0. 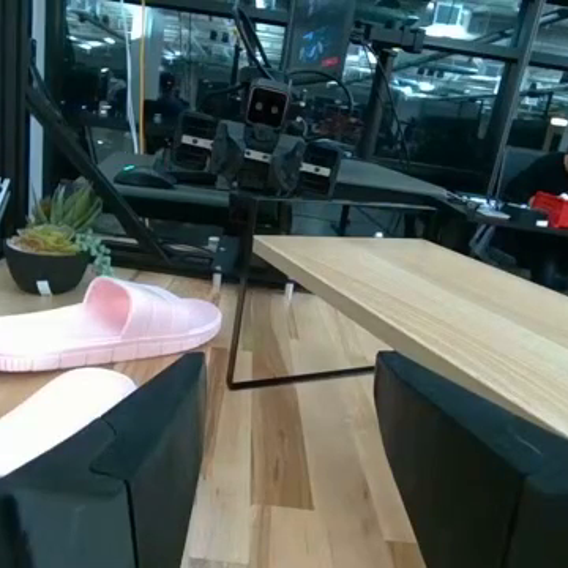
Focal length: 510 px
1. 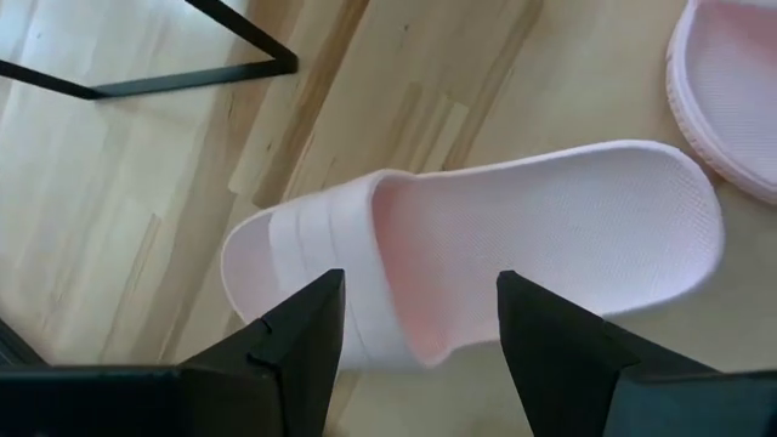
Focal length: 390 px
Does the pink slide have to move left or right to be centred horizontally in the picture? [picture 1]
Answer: left
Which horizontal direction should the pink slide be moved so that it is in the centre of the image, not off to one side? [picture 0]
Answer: right
